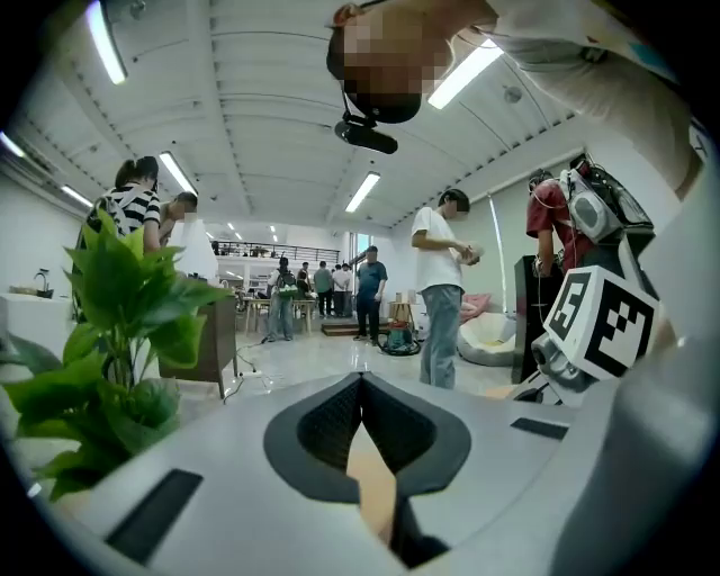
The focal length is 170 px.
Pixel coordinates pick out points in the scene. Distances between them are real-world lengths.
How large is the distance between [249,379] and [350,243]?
4307 millimetres

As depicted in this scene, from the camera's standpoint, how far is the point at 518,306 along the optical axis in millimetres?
1205

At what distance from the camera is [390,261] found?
4630 mm

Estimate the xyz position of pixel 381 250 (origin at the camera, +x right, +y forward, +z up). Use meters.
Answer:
(0.644, 4.978, 1.149)

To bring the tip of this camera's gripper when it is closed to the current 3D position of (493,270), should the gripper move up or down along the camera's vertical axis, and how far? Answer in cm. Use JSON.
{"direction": "up", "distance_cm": 34.1}

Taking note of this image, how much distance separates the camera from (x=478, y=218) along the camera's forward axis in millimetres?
2487

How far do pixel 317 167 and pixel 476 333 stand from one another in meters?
3.407

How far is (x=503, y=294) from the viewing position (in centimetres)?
214.7

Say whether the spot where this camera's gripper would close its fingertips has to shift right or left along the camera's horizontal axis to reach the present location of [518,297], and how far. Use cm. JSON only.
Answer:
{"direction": "right", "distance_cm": 141.7}

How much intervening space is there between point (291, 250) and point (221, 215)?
2.144 m

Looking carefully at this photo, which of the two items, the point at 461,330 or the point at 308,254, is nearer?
the point at 461,330

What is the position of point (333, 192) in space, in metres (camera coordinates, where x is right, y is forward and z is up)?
(-0.533, 3.094, 1.907)

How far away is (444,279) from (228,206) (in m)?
4.520

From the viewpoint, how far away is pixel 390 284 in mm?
4638

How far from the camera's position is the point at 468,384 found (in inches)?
48.53

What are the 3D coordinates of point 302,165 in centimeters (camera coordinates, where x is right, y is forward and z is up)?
(-93.6, 230.2, 197.6)

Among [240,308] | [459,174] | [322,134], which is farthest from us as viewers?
[240,308]

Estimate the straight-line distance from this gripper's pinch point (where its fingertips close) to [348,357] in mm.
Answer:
2161

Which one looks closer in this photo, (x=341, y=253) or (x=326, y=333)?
(x=326, y=333)

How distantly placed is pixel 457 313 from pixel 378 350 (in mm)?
1674

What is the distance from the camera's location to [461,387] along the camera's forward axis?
46.82 inches

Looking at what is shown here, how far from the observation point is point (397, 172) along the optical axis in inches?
97.88

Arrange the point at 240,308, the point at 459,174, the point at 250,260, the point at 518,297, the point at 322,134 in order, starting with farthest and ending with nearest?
the point at 250,260 > the point at 240,308 > the point at 459,174 > the point at 322,134 > the point at 518,297

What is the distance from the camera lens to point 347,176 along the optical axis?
2.513 metres

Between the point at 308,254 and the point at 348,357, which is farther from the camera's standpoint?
the point at 308,254

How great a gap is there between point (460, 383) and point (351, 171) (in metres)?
3.143

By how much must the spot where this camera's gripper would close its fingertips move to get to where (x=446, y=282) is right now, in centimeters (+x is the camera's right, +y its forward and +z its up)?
(52.5, 88.1, 8.9)
